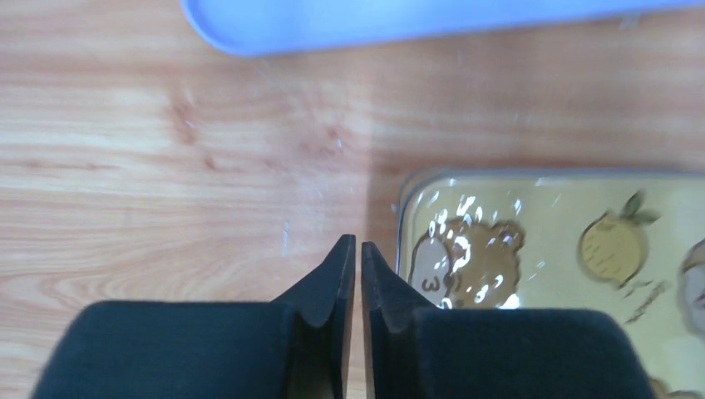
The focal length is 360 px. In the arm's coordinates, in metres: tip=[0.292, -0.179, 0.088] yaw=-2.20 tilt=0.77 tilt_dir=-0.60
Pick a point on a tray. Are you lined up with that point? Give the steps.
Tray: at (522, 238)
Spot straight below the gripper: (361, 221)
Gap right in the picture ≈ 0.075 m
Gap up in the picture ≈ 0.003 m
Picture right, in the arm's axes = (cos(yaw), sin(yaw)) = (cos(-2.20), sin(-2.20)) = (-0.589, -0.808)
Picture up, in the arm's axes = (-sin(yaw), cos(yaw)) = (0.808, -0.589)
Move = gap right * picture right + gap up * picture up = 0.075 * (-0.589, -0.808) + 0.003 * (0.808, -0.589) = (-0.042, -0.062) m
Goal = tip + move = (0.292, -0.179) + (-0.042, -0.062) = (0.250, -0.241) m
Distance to move = sqrt((-0.042)^2 + (-0.062)^2) = 0.075 m
Lined up (within 0.02 m)? 0.075 >= 0.02, so no
